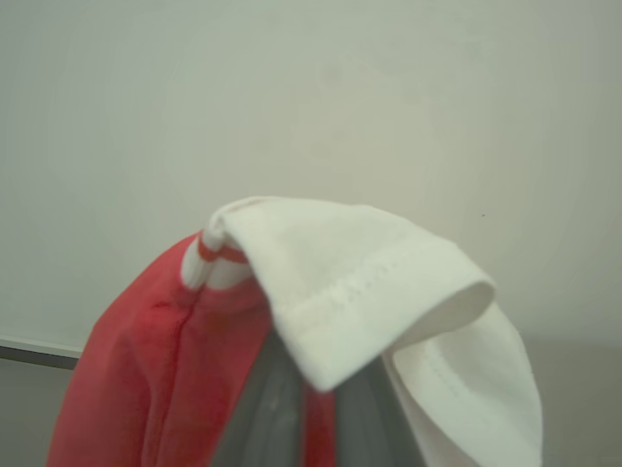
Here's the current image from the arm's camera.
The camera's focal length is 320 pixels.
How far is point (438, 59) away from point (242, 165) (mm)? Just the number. 408
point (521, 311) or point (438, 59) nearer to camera point (438, 59)
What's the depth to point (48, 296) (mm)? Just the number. 728
